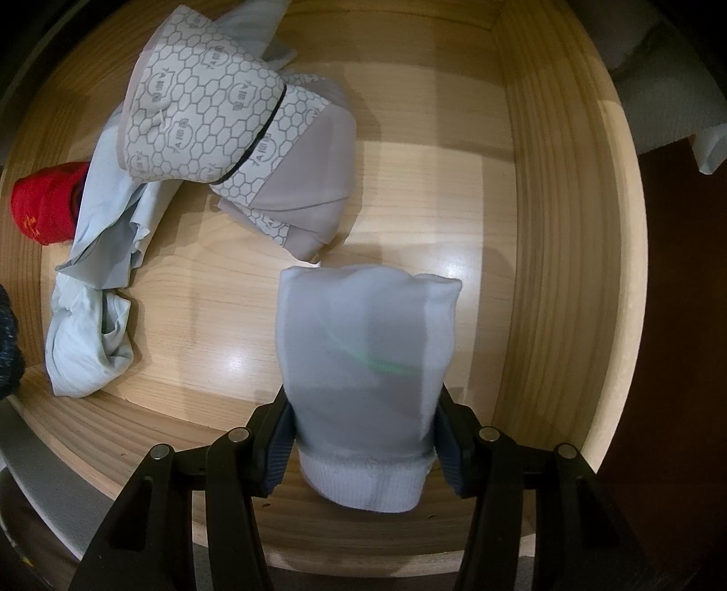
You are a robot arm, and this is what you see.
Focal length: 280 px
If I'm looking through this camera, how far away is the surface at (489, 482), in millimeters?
approx. 55 millimeters

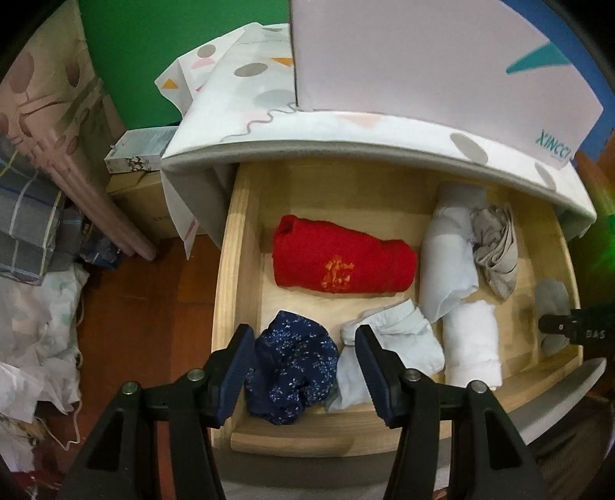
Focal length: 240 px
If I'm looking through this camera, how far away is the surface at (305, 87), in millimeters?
approx. 111 millimeters

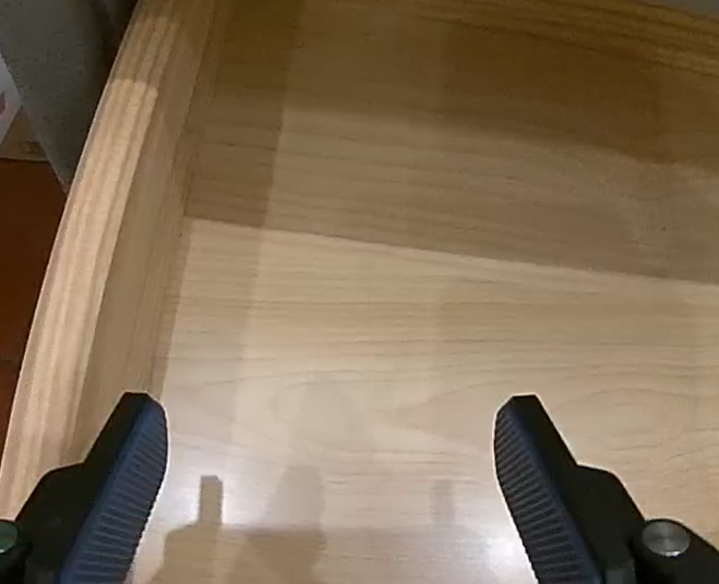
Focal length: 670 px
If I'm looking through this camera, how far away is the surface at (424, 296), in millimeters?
approx. 226 millimeters

